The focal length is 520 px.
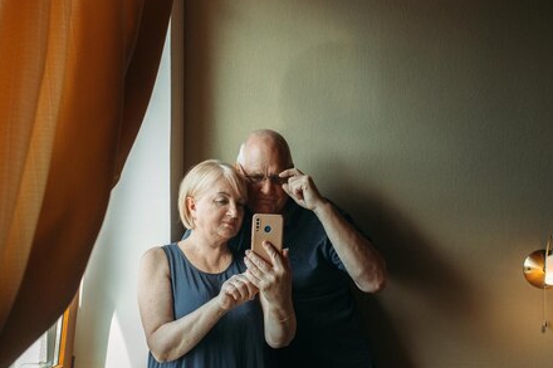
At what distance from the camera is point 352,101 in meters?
2.01

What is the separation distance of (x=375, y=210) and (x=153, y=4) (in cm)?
116

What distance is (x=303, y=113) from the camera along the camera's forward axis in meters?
2.01

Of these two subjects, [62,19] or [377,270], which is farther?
[377,270]

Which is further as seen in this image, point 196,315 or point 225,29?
point 225,29

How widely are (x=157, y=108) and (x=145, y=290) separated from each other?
29.3 inches

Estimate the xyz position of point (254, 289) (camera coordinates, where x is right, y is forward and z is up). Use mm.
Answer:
(-56, 1324, -269)

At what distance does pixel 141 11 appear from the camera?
1.07 meters

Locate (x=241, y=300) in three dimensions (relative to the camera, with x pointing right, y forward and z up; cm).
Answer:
(-9, 129, -29)

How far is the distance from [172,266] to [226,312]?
21cm

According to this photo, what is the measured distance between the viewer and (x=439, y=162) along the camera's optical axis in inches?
78.5

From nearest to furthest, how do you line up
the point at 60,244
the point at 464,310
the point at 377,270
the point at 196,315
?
the point at 60,244 → the point at 196,315 → the point at 377,270 → the point at 464,310

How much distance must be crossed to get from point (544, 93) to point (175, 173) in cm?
139

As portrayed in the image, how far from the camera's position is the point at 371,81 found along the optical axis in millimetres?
2011

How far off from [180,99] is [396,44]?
2.75 feet

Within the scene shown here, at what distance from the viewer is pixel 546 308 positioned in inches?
77.2

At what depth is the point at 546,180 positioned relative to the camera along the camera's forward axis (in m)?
1.98

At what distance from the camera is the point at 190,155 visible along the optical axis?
2.03 metres

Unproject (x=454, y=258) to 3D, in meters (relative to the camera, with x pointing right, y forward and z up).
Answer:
(0.66, 1.98, -0.28)

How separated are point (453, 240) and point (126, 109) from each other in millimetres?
1394

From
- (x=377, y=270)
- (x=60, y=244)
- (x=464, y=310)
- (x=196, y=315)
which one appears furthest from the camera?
(x=464, y=310)

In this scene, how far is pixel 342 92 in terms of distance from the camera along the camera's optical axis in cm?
201

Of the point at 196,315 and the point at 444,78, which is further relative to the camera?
the point at 444,78
